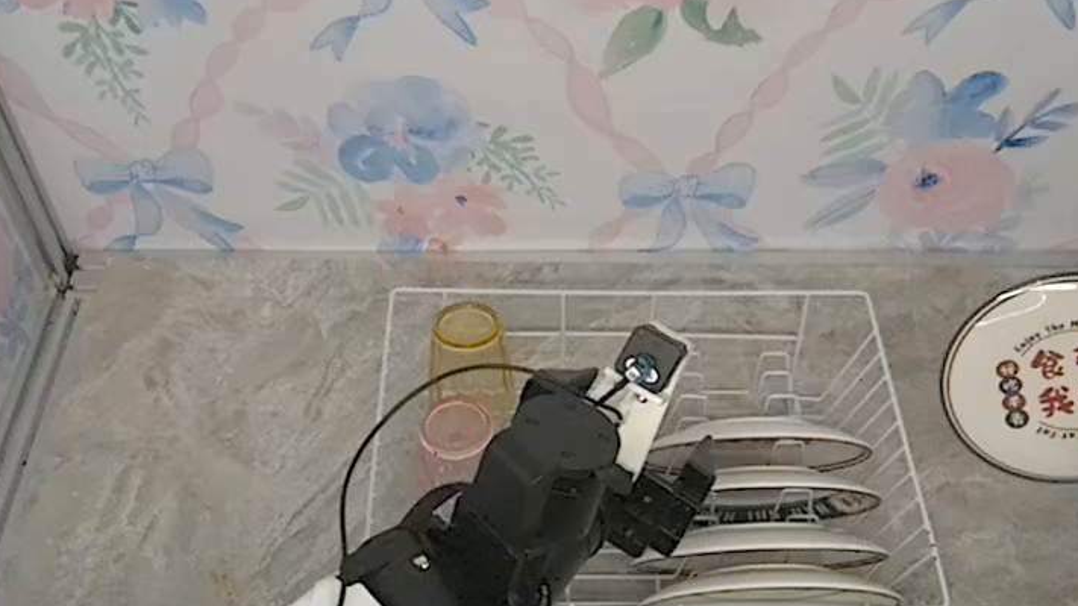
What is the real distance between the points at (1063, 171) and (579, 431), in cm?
82.9
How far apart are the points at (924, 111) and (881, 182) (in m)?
0.096
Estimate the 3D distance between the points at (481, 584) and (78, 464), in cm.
61.6
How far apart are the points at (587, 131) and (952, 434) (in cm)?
46.3
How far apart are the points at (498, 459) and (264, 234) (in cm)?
76.2
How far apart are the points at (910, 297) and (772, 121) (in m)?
0.245
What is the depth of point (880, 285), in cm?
121.8
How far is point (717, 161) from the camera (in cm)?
117.8
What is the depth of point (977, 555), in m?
1.008
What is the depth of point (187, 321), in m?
1.177
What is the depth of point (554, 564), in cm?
61.6
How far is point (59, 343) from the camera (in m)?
1.183
